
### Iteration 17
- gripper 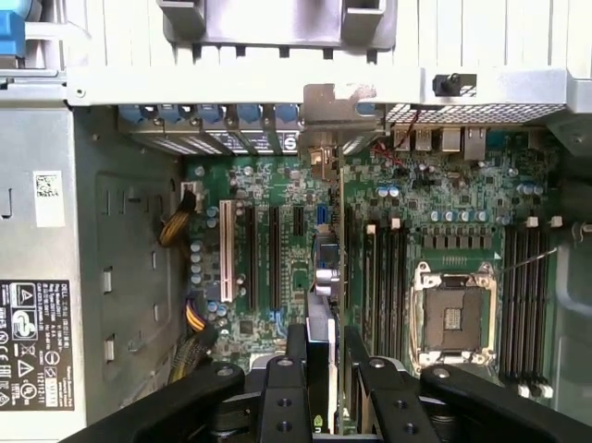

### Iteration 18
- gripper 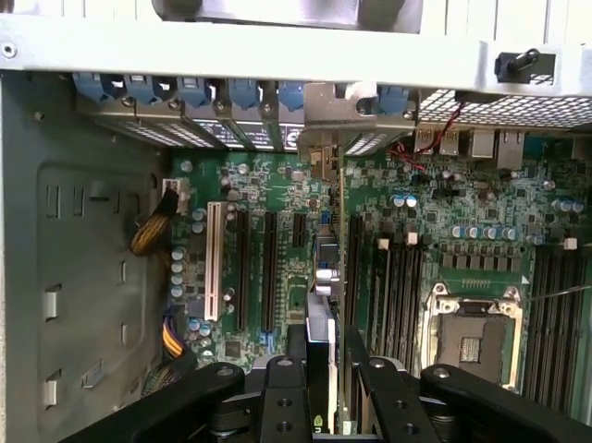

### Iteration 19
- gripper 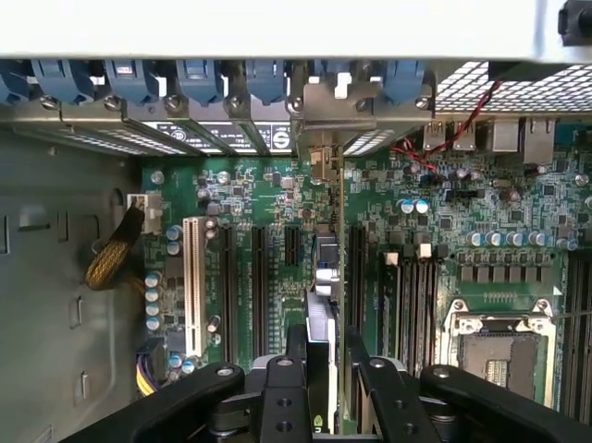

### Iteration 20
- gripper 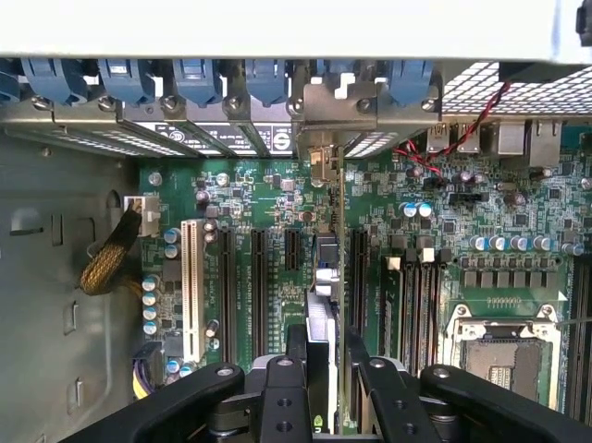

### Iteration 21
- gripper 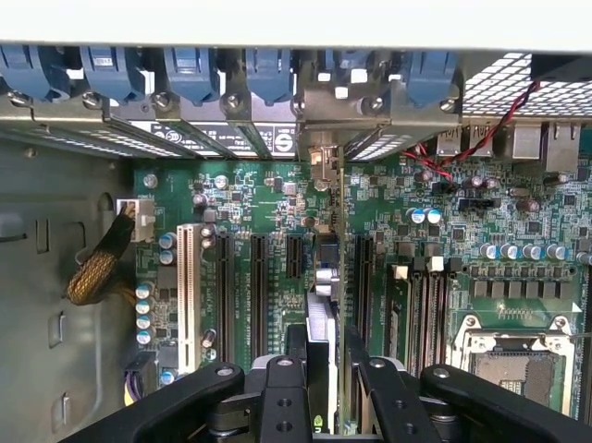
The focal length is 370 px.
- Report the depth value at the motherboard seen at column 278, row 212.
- 21.5 cm
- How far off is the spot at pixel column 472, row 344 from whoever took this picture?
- 21.7 cm
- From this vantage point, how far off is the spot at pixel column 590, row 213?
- 21.6 cm
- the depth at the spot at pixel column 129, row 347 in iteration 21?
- 22.0 cm
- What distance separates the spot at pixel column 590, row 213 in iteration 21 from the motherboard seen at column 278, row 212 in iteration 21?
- 18.7 cm
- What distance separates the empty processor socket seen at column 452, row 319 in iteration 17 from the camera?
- 31.9 cm
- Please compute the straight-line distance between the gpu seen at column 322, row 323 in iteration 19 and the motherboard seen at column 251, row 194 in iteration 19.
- 11.6 cm
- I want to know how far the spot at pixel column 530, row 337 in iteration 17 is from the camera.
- 31.9 cm
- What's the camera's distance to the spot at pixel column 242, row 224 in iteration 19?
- 23.1 cm
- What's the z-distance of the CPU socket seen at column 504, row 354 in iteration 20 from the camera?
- 23.1 cm
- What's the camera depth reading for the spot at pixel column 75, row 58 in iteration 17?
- 31.6 cm
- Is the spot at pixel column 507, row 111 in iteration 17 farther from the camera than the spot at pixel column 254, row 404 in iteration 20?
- yes
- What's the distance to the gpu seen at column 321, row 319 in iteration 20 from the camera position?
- 13.8 cm
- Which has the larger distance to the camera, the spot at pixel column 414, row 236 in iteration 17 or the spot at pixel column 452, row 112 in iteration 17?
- the spot at pixel column 414, row 236 in iteration 17
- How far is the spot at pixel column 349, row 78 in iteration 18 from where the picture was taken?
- 11.6 cm
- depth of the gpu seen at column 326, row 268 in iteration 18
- 14.4 cm
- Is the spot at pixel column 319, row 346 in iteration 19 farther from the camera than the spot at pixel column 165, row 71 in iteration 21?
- yes
